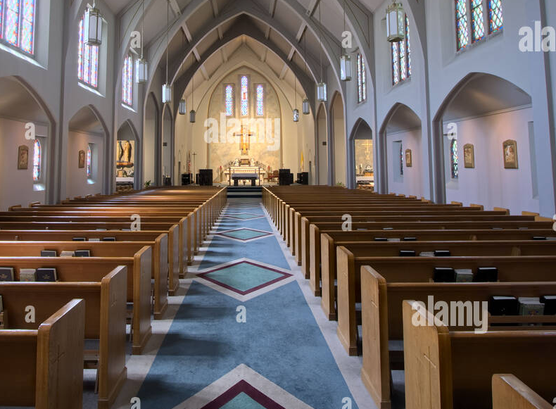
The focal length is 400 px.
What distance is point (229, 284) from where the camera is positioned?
4.85 m

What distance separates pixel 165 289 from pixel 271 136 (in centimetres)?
2012

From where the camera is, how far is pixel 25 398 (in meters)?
1.67

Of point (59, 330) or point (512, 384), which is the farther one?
point (59, 330)

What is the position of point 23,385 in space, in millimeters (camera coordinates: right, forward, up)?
(-1059, 1647, -743)

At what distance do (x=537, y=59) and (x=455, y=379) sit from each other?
572 cm

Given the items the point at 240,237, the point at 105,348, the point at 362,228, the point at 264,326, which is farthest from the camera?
the point at 240,237

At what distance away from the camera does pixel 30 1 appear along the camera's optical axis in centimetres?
730

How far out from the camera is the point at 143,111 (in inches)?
551

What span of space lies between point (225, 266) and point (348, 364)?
10.0 feet

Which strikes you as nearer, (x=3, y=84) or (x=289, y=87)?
(x=3, y=84)

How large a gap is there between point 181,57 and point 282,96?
826 centimetres

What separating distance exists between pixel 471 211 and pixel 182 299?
15.1 feet

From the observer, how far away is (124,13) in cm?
1111

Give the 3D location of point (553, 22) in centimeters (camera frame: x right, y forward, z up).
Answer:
(376, 566, 253)

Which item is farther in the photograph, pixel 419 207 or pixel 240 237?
pixel 240 237

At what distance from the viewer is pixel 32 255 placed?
338cm

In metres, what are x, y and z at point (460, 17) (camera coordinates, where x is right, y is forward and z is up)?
(3.72, 8.25, 3.86)

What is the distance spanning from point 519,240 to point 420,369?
2.60 meters

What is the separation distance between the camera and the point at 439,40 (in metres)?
8.69

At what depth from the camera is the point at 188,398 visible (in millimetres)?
2440

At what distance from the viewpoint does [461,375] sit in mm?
1783

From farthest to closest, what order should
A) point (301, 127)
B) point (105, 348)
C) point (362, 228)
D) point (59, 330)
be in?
point (301, 127) → point (362, 228) → point (105, 348) → point (59, 330)
